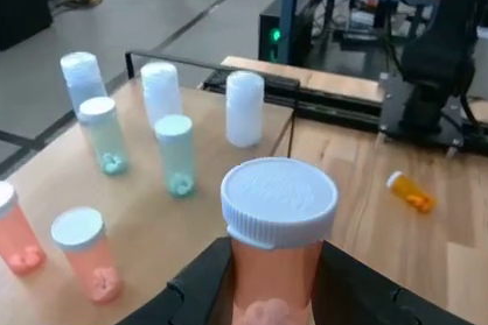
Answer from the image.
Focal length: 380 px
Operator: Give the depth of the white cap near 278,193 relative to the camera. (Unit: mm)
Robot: 87 mm
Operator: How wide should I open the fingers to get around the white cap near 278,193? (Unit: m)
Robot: 0.026 m
